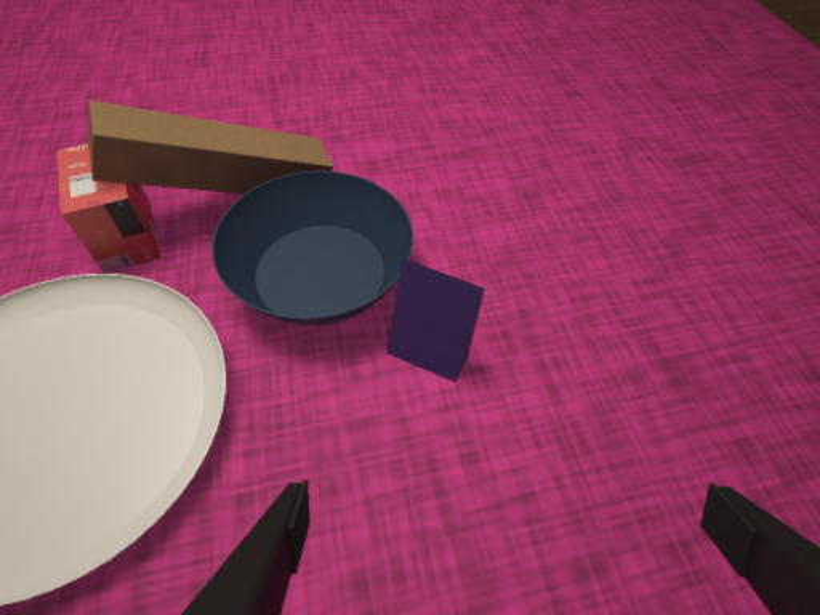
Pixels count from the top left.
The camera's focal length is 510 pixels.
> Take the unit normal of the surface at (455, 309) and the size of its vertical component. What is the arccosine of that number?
About 73°.
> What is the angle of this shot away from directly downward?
About 35°.
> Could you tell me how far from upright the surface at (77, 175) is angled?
About 90°.
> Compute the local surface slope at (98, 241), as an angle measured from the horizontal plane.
About 90°.
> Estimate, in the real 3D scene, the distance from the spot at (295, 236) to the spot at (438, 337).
About 6.2 inches.
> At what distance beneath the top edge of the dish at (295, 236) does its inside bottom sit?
About 1.5 inches.
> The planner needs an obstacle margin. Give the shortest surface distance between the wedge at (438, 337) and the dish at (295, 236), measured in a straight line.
About 0.3 inches.
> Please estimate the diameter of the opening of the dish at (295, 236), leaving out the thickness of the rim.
About 5.4 inches.
